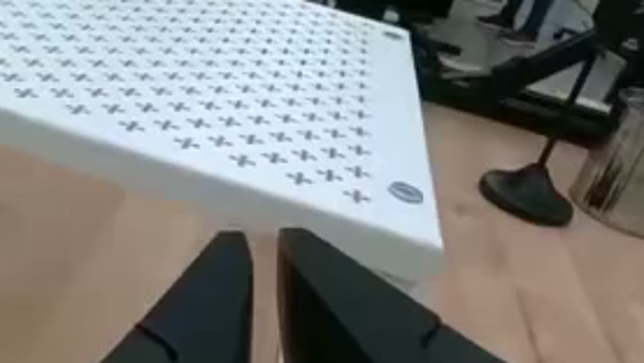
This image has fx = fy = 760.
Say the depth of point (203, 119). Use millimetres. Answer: 222
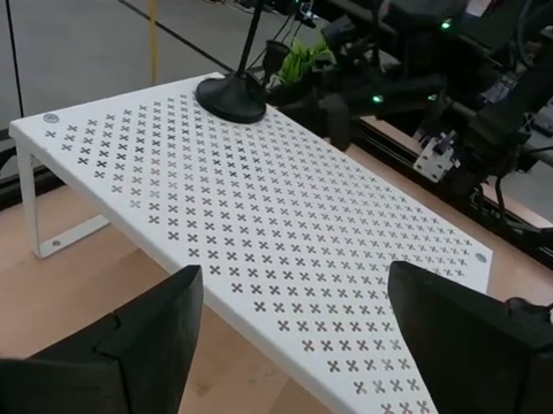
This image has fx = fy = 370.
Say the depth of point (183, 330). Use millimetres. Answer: 86
